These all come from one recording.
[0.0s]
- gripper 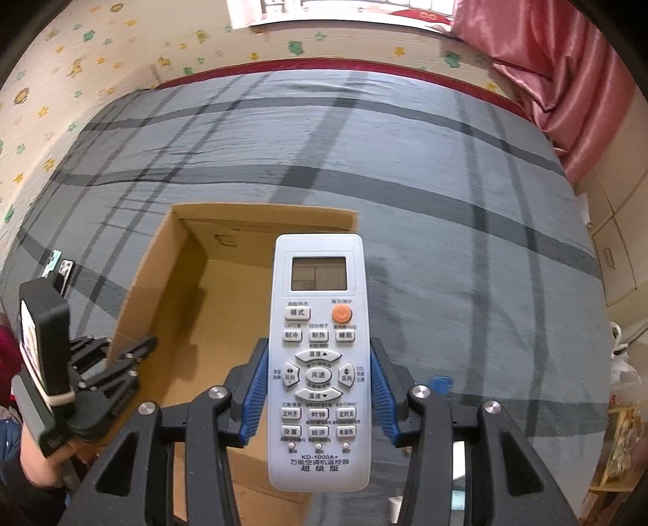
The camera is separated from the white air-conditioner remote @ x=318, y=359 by 0.107 metres.
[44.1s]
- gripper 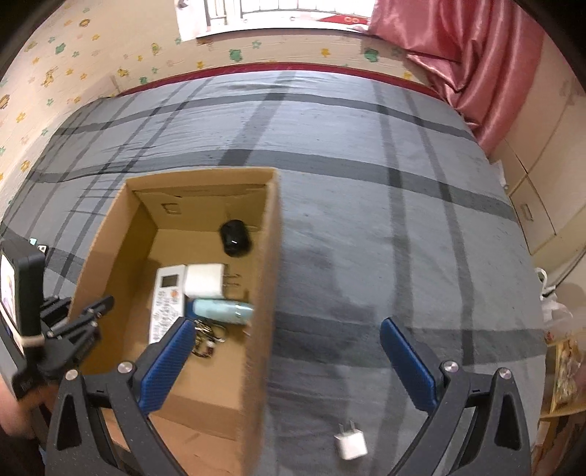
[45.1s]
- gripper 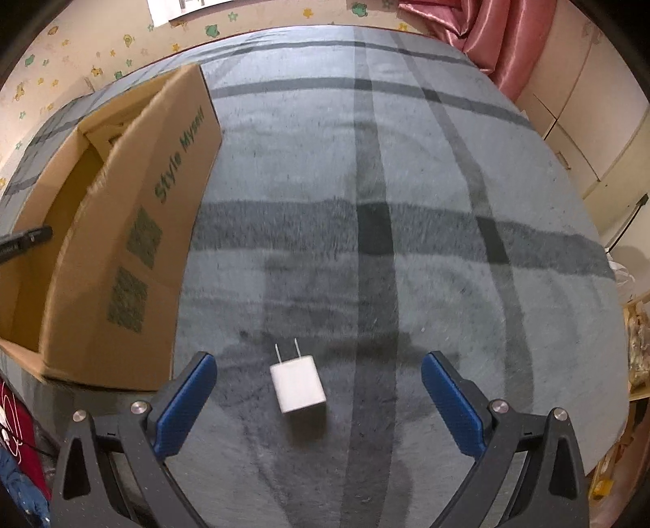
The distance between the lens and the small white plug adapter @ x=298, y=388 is 0.134 metres.
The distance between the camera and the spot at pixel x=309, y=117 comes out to 0.267 metres.
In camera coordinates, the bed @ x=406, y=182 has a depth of 0.216 metres.
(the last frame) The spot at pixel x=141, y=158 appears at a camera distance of 0.121 metres.
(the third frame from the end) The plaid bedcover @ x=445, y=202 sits 0.357 metres from the camera.
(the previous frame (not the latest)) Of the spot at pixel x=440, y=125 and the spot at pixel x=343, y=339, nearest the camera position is the spot at pixel x=343, y=339.
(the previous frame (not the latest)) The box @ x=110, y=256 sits 0.219 metres from the camera.
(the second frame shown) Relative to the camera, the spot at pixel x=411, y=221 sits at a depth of 0.327 metres.
